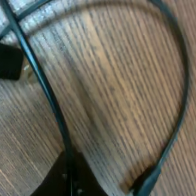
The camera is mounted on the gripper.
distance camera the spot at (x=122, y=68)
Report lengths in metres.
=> Approximately 0.100 metres.
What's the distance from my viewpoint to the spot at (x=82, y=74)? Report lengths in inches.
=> Approximately 3.7 inches.
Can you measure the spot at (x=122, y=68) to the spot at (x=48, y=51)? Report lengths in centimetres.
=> Approximately 4.1 centimetres.
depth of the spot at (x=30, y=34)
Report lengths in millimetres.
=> Approximately 84 millimetres.
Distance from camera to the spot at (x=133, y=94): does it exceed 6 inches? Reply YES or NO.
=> NO.
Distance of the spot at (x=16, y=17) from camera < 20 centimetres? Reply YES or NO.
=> YES.
